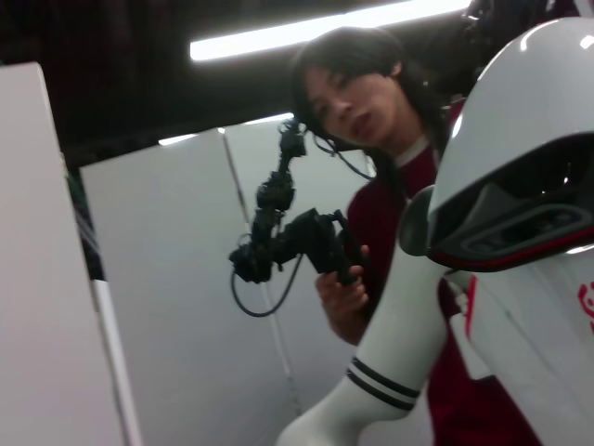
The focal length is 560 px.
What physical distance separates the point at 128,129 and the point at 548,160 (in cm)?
517.4

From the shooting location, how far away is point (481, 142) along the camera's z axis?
289mm

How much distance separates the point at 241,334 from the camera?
147.0cm

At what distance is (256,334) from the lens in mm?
1477

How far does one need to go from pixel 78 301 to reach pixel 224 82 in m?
4.281

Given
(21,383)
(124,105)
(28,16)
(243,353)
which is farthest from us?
(124,105)

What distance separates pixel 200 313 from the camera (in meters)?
1.461

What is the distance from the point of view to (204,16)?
13.842ft

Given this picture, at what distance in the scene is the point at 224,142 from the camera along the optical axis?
1.532m

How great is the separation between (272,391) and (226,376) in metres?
0.124

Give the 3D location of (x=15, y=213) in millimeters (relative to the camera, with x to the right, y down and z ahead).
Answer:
(-411, -19, 852)

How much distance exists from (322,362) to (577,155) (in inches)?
51.94

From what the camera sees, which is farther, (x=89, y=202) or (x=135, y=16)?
(x=135, y=16)

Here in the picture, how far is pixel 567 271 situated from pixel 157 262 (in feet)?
4.148

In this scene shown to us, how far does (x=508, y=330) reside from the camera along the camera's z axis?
0.384 m

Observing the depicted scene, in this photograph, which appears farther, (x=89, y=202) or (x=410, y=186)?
(x=89, y=202)

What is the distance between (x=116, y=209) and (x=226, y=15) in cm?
320.1

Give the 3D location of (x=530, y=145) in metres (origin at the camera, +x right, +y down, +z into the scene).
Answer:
(0.106, -0.035, 0.252)

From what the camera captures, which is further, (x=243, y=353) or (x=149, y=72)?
(x=149, y=72)

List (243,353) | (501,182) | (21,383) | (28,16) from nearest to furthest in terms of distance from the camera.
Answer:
(501,182)
(21,383)
(243,353)
(28,16)

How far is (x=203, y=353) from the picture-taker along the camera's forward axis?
4.744ft

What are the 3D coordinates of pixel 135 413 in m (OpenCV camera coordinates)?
(-0.379, 0.459, 1.396)

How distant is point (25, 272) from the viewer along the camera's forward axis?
0.833m
